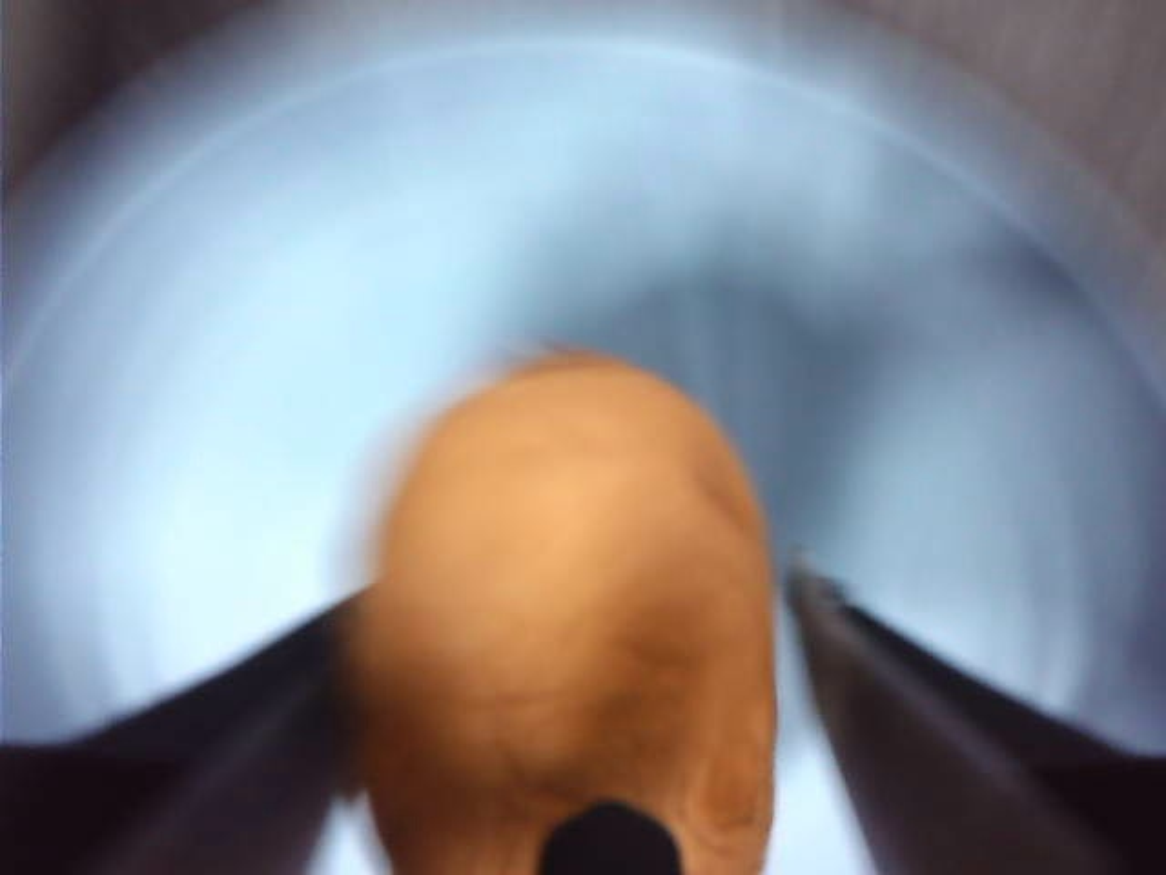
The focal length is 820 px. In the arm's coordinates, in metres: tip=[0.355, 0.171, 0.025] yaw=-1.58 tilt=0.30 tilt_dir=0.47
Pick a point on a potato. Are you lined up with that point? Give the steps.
Potato: at (565, 511)
Where the gripper would land: (596, 593)
Error right in the image ≈ 0.001 m
Error up in the image ≈ 0.022 m
Image right, in the arm's axes = (cos(yaw), sin(yaw)) = (cos(-1.58), sin(-1.58)) = (-0.009, -1.000)
Image up, in the arm's axes = (-sin(yaw), cos(yaw)) = (1.000, -0.009)
Move = error right * image right + error up * image up = 0.001 * (-0.009, -1.000) + 0.022 * (1.000, -0.009) = (0.022, -0.001) m
Target = tip + move = (0.355, 0.171) + (0.022, -0.001) = (0.377, 0.170) m
Distance to move = sqrt(0.022^2 + (-0.001)^2) = 0.022 m
Lined up (within 0.02 m)? 0.022 >= 0.02, so no
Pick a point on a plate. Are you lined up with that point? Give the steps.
Plate: at (219, 274)
Where the gripper would land: (596, 593)
Error right in the image ≈ -0.058 m
Error up in the image ≈ 0.050 m
Image right, in the arm's axes = (cos(yaw), sin(yaw)) = (cos(-1.58), sin(-1.58)) = (-0.009, -1.000)
Image up, in the arm's axes = (-sin(yaw), cos(yaw)) = (1.000, -0.009)
Move = error right * image right + error up * image up = -0.058 * (-0.009, -1.000) + 0.050 * (1.000, -0.009) = (0.051, 0.058) m
Target = tip + move = (0.355, 0.171) + (0.051, 0.058) = (0.406, 0.229) m
Distance to move = sqrt(0.051^2 + 0.058^2) = 0.077 m
Lined up (within 0.02 m)? 0.077 >= 0.02, so no
